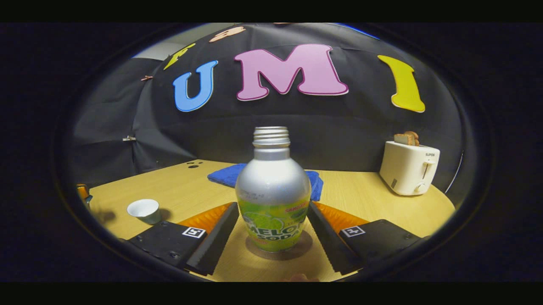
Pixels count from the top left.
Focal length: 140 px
What is the depth value of pixel (355,139)? Somewhere near 0.387 meters.
From the camera, how far is pixel (313,132)? Roughly 0.431 meters.
For this image, determine the depth of pixel (222,221). 0.105 meters.
Which is farther away in this picture, pixel (281,103) or pixel (300,177)? I think pixel (281,103).
Let me know the depth of pixel (237,61). I'd estimate 0.394 meters.
Distance of pixel (309,96) from the lens? 0.382 meters.
Taking depth into account, what's the distance between pixel (222,221) and pixel (355,139)? Around 0.453 meters, point to point.
